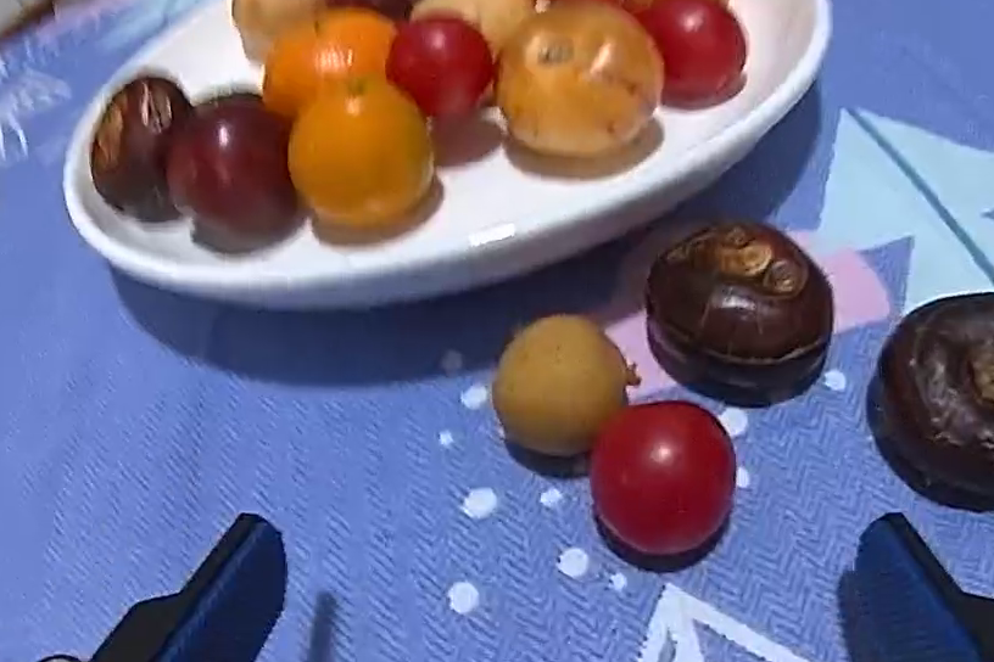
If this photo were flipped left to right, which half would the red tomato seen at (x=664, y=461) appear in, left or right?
left
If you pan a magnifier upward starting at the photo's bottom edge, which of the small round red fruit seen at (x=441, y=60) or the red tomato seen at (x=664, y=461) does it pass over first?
the red tomato
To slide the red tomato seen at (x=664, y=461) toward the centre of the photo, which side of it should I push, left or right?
right
